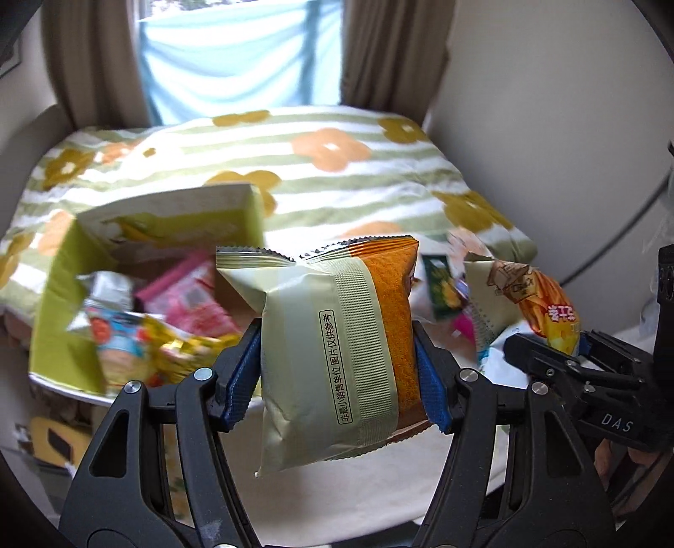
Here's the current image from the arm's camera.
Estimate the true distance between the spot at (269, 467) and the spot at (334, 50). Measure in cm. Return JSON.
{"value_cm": 155.8}

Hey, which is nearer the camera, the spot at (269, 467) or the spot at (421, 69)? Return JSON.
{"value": "spot at (269, 467)"}

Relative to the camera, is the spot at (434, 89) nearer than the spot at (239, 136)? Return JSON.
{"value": false}

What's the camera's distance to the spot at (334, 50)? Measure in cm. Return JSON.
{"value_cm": 107.2}

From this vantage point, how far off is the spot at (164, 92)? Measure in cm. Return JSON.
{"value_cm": 97.9}

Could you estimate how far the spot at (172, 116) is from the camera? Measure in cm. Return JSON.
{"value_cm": 111.5}

